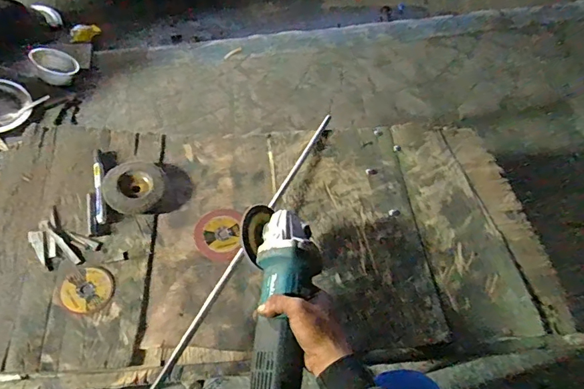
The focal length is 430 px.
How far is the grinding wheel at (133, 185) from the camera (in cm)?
74.7
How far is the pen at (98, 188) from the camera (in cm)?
72.8
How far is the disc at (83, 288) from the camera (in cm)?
64.5
